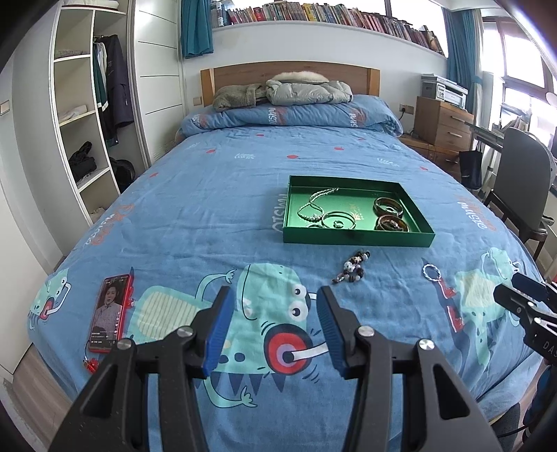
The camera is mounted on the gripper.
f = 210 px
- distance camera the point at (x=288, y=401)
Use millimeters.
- Roughly 188 mm from the viewpoint.
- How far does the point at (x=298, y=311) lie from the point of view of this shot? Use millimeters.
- Depth: 279 mm.
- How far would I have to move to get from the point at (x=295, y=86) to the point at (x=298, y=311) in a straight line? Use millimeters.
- That's roughly 1411 mm.
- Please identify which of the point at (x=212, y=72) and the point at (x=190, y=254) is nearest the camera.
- That's the point at (x=190, y=254).
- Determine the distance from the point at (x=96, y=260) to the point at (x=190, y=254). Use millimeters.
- Just about 265 mm.
